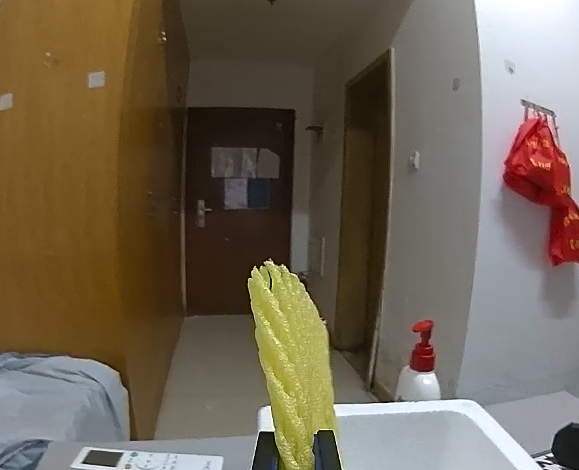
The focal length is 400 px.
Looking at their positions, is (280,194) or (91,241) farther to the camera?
(280,194)

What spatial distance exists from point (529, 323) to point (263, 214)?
9.199 ft

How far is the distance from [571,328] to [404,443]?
1.756 meters

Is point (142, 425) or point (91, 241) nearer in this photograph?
point (91, 241)

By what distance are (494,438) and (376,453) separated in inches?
3.73

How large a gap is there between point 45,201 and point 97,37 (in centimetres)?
60.9

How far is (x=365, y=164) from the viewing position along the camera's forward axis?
111.09 inches

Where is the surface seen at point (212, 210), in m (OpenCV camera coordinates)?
(-0.726, -0.249, 3.805)

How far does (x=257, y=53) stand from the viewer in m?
3.625

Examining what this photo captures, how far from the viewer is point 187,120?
370.9 cm

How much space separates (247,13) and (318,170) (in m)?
1.542

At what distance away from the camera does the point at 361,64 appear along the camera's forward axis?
102.83 inches

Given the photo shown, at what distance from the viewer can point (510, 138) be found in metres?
1.379

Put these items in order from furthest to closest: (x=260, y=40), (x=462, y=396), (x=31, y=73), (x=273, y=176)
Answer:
1. (x=273, y=176)
2. (x=260, y=40)
3. (x=462, y=396)
4. (x=31, y=73)

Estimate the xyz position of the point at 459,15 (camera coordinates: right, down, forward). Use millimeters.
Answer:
(701, -1007, 1450)

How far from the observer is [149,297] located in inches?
73.07

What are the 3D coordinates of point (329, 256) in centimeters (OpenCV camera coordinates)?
(32.0, 17.1, 318.6)

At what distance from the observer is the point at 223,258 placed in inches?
151.52

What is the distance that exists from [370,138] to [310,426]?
9.348 ft

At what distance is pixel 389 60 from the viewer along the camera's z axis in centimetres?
212.1

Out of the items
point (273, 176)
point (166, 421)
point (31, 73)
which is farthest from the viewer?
point (273, 176)

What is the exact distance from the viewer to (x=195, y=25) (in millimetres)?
2880

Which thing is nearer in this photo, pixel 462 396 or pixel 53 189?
pixel 53 189
